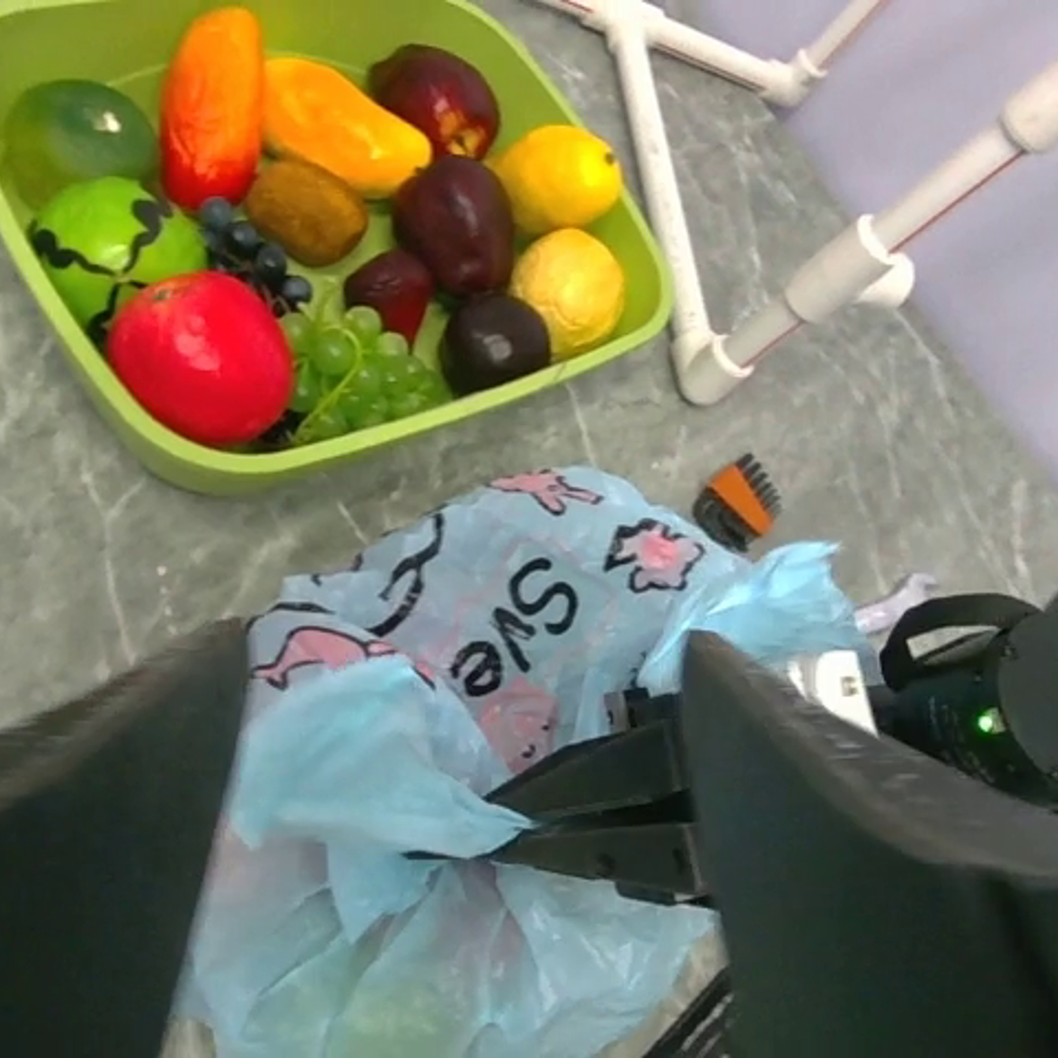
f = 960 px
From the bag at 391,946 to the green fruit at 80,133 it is 40.5 centimeters.
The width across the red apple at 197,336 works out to 7.7 centimeters.
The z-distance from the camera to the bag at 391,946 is 33.6 centimeters.
